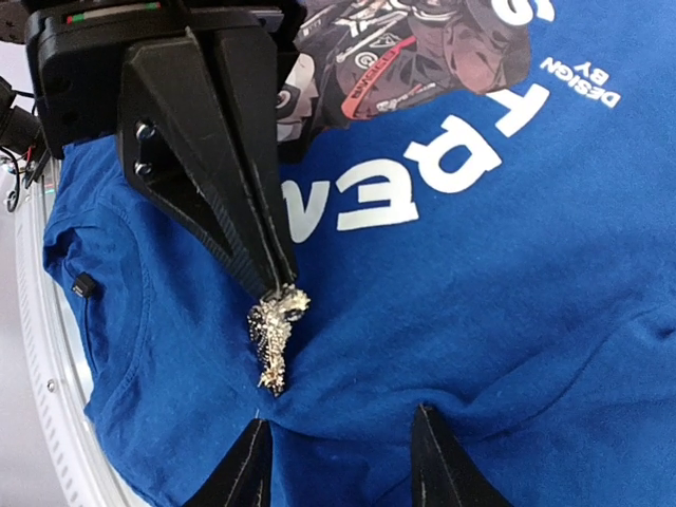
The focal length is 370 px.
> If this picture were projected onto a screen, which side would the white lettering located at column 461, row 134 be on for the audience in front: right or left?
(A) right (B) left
A
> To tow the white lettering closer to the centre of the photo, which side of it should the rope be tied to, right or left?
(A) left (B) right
A
